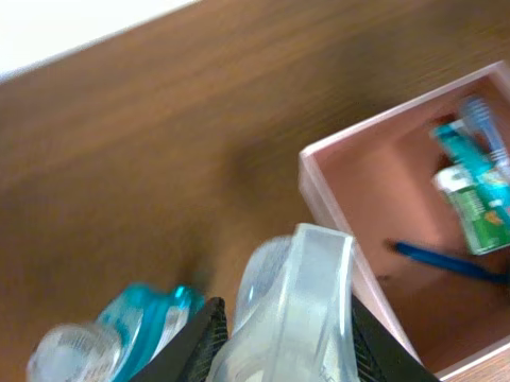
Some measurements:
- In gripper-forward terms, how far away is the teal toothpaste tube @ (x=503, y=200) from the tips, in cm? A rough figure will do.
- Approx. 20 cm.
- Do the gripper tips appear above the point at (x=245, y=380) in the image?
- Yes.
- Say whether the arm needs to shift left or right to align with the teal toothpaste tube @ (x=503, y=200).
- Going by the photo, right.
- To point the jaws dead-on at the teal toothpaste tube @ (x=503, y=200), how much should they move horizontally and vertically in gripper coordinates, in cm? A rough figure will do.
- You'd move 19 cm to the right and 7 cm down.
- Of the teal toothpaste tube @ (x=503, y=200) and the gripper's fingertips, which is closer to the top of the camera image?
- The teal toothpaste tube @ (x=503, y=200) is closer to the top edge than the gripper's fingertips.
